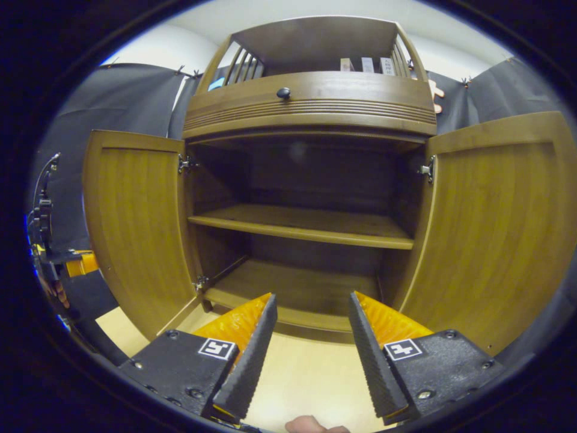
<question>What's the depth of the small knob at 283,92 in this frame (m)? No need to be exact. Answer in a sentence.</question>
<answer>From where the picture was taken, the small knob at 283,92 is about 0.29 metres away.</answer>
<question>What's the z-distance of the spot at pixel 262,198 from the camera (m)? No need to be exact. Answer in a sentence.</question>
<answer>Looking through the camera, the spot at pixel 262,198 is about 0.68 metres away.</answer>
<question>how much further is the spot at pixel 359,222 than the shoe cabinet at 311,102 from the cam
Measure in m. No need to be exact. Answer in a sentence.</question>
<answer>In this image, the spot at pixel 359,222 is behind the shoe cabinet at 311,102 by roughly 0.15 metres.</answer>
<question>Find the depth of the spot at pixel 433,252. Measure in m. No need to be exact. Answer in a sentence.</question>
<answer>The spot at pixel 433,252 appears at a camera distance of 0.25 metres.</answer>
<question>i need the depth for the spot at pixel 330,284
Measure in m. No need to be exact. Answer in a sentence.</question>
<answer>The z-distance from the camera to the spot at pixel 330,284 is 0.61 metres.</answer>
<question>what is distance of the spot at pixel 311,77 to the camera
Measure in m. No need to be exact. Answer in a sentence.</question>
<answer>The spot at pixel 311,77 appears at a camera distance of 0.29 metres.</answer>
<question>I need the actual distance from the spot at pixel 359,222 to the shoe cabinet at 311,102, not the on-screen one. Measure in m. No need to be exact. Answer in a sentence.</question>
<answer>Going straight from the spot at pixel 359,222 to the shoe cabinet at 311,102 covers 0.32 metres.</answer>
